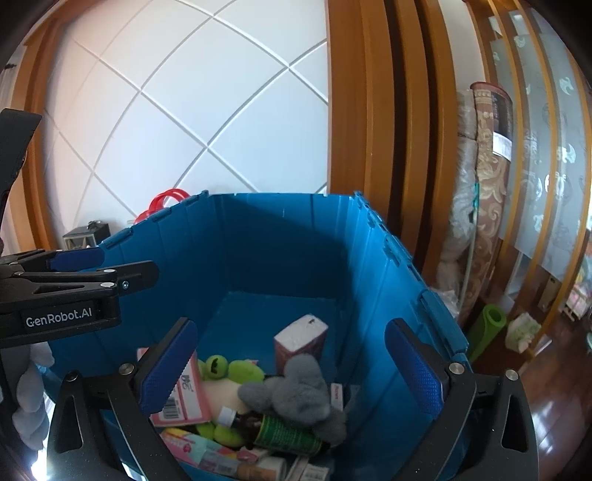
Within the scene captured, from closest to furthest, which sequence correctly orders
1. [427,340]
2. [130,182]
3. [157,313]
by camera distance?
1. [427,340]
2. [157,313]
3. [130,182]

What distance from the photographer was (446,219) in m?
0.73

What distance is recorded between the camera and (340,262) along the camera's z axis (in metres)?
0.58

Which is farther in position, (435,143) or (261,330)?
(435,143)

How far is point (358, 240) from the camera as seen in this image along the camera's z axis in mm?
392

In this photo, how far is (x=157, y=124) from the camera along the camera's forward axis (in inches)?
26.15

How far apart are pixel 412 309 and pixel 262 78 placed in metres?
0.84

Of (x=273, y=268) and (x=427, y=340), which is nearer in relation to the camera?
(x=427, y=340)

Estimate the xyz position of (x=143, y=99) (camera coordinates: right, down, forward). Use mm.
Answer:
(-587, -608, 606)

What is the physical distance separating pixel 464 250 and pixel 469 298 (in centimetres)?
25.6

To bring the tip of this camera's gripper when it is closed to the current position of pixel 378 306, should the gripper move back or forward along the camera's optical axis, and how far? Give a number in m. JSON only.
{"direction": "forward", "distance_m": 0.111}

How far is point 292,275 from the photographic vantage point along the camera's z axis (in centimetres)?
61.9

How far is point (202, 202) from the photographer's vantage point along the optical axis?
0.52 metres

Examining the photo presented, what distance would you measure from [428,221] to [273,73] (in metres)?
0.79

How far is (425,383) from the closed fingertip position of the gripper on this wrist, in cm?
8.2

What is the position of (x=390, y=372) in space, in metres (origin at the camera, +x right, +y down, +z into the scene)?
(0.087, 0.105, 0.167)

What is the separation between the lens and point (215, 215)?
1.902 feet

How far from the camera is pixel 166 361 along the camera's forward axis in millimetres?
76

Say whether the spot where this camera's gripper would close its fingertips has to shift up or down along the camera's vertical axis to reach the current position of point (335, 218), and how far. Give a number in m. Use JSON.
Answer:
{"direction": "up", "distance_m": 0.122}

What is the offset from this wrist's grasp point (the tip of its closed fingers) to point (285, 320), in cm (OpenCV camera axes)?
(-1.6, 13.4, 42.4)

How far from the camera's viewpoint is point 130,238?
295mm

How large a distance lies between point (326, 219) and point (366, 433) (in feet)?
1.54

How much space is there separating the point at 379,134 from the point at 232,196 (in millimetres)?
478

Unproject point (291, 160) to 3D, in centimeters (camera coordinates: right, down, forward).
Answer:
(0.1, -33.1, 76.7)

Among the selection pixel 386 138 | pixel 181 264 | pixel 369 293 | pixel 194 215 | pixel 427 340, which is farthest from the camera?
pixel 386 138

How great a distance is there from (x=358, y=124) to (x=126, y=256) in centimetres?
70.9

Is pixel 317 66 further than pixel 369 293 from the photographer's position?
Yes
